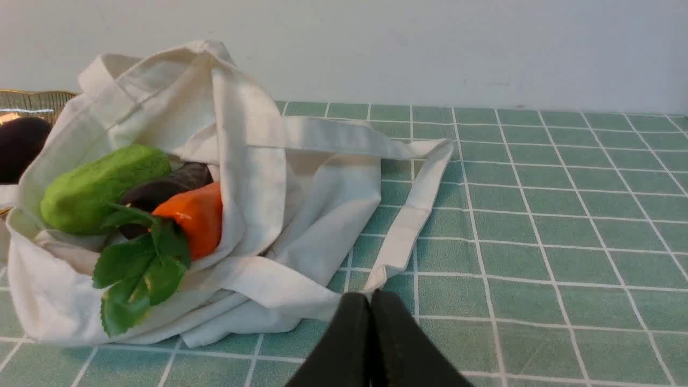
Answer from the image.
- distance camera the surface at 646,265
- The surface at 646,265 sits about 36cm away.
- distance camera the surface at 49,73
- The surface at 49,73 sits about 57cm away.
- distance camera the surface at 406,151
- The surface at 406,151 sits about 43cm away.
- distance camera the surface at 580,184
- The surface at 580,184 sits about 45cm away.
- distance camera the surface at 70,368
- The surface at 70,368 sits about 28cm away.
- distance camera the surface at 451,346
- The surface at 451,346 sits about 30cm away.
